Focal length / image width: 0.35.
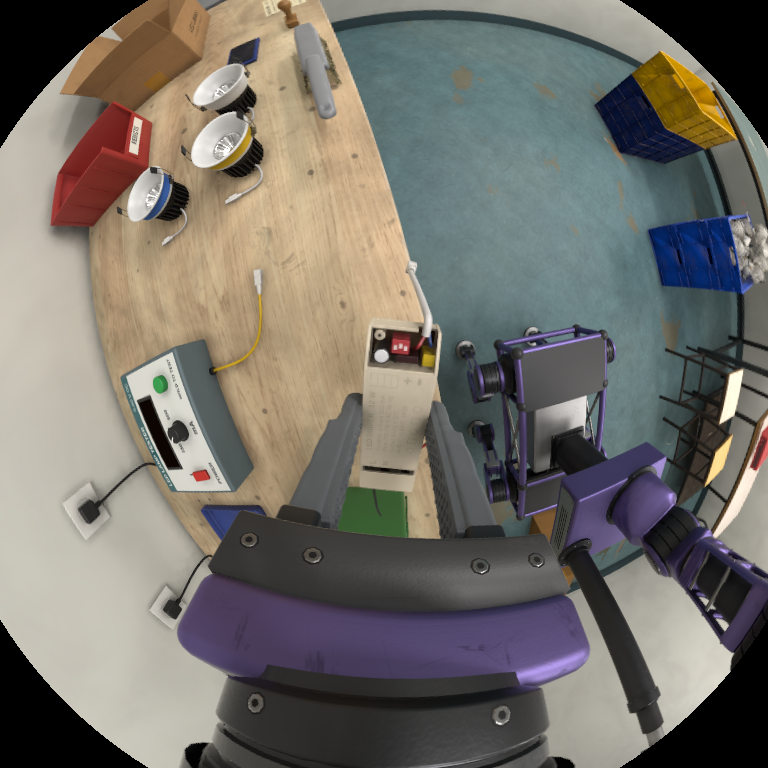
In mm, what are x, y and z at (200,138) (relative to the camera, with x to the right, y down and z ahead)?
(-235, -314, 186)

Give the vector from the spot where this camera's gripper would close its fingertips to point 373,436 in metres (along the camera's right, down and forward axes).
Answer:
(-0.013, 0.015, -0.011)

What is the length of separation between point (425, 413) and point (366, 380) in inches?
1.46

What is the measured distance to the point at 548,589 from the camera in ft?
0.131

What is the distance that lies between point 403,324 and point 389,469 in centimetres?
9.7

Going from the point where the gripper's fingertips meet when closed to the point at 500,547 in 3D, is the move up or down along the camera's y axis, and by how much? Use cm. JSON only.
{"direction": "down", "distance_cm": 2.4}

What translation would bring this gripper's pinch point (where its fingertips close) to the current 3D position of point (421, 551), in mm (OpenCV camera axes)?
(2, 22, -115)

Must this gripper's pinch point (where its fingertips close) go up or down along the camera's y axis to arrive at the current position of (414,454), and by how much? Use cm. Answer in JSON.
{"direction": "down", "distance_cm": 2.8}

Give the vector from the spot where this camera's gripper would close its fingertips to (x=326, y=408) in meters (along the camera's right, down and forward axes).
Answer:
(-0.085, 0.018, 0.194)

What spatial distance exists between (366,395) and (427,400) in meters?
0.032

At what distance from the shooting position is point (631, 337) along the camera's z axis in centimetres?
111.6

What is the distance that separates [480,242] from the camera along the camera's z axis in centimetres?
106.6

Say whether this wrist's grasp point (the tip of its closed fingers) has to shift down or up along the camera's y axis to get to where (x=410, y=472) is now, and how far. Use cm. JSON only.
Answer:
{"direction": "down", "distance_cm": 4.8}

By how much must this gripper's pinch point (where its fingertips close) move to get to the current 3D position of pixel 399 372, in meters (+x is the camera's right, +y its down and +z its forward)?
(0.001, -0.021, -0.032)

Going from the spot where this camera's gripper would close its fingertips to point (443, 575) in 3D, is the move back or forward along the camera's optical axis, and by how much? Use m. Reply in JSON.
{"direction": "back", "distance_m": 0.121}

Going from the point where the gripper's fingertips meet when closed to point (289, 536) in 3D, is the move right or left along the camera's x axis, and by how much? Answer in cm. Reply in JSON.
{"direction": "left", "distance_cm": 2.8}

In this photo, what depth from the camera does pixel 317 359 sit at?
1.121 feet

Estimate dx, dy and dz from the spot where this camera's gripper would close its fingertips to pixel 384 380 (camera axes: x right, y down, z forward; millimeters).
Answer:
(-6, -17, -30)

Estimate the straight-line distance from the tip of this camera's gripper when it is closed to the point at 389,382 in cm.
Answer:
3.4

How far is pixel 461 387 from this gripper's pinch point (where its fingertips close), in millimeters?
1163
